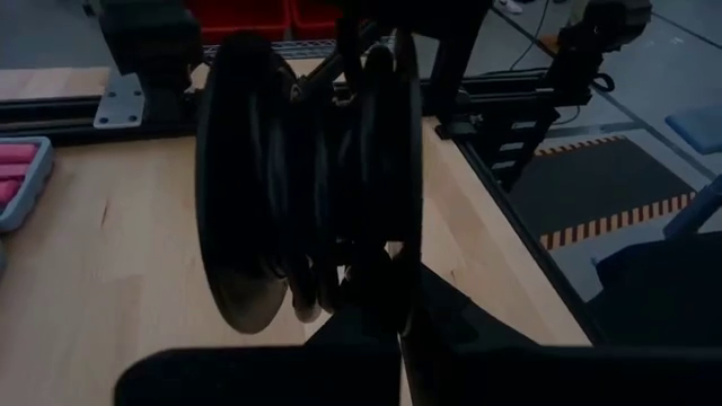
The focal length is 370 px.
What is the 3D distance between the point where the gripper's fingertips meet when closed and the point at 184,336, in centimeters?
24.9

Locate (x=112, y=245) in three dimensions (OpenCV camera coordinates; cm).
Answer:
(-23.2, 3.6, 33.5)

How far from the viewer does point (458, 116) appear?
0.52 metres

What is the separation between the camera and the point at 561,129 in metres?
1.85

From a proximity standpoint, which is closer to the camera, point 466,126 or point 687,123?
point 466,126

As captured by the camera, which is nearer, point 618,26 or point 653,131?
point 618,26

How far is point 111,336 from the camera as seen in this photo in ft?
0.93

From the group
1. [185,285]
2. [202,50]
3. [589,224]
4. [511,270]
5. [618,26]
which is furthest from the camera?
[589,224]

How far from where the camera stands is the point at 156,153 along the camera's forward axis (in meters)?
0.42

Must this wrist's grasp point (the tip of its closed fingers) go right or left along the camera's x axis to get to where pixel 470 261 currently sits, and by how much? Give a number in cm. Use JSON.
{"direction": "right", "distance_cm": 9.8}

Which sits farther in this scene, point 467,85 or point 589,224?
point 589,224

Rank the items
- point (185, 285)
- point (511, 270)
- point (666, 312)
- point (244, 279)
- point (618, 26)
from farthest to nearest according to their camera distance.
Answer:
1. point (666, 312)
2. point (618, 26)
3. point (511, 270)
4. point (185, 285)
5. point (244, 279)

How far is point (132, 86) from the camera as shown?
459 millimetres

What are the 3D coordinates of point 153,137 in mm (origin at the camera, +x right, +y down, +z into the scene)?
(-250, -82, 433)

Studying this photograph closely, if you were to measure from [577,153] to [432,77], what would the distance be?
1.53 meters

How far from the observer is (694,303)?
55.3 cm

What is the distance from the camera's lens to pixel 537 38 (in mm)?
2546

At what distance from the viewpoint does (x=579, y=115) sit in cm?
195.8

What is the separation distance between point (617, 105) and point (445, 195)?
221.6 centimetres

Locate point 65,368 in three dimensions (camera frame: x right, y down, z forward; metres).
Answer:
(-0.217, 0.118, 0.264)

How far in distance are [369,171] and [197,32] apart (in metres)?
0.38

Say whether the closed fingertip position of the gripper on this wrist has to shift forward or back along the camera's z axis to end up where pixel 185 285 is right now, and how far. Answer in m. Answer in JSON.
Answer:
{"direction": "forward", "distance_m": 0.207}

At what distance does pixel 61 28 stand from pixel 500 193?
272.0 cm

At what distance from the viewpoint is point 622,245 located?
137.0cm

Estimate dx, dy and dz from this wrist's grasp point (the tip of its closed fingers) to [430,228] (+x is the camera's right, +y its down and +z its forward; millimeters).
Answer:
(61, 5, 282)

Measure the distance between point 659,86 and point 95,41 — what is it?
341.4 centimetres

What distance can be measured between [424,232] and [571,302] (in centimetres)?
15.3
